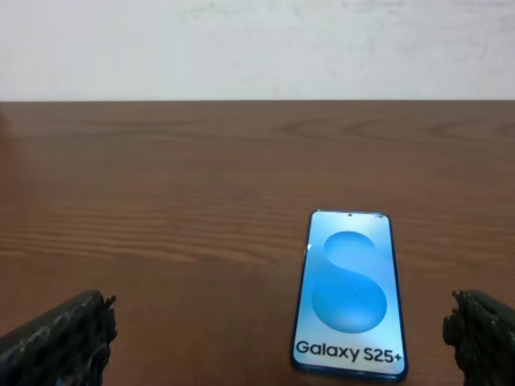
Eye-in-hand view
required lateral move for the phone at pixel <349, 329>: right
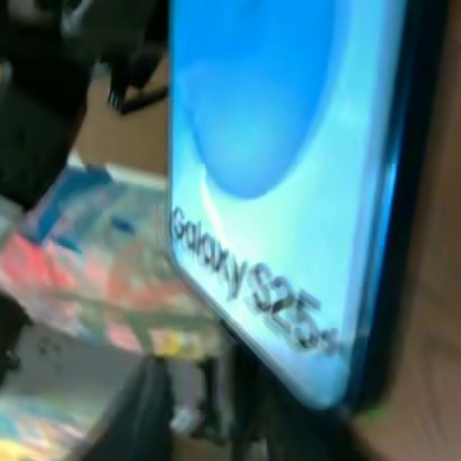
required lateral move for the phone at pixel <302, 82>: right
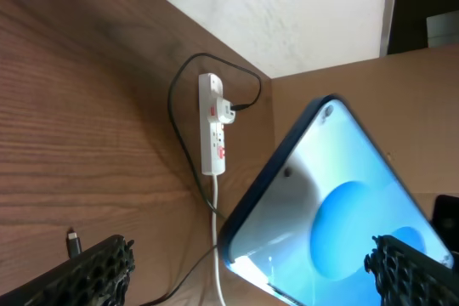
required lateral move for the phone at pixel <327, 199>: right
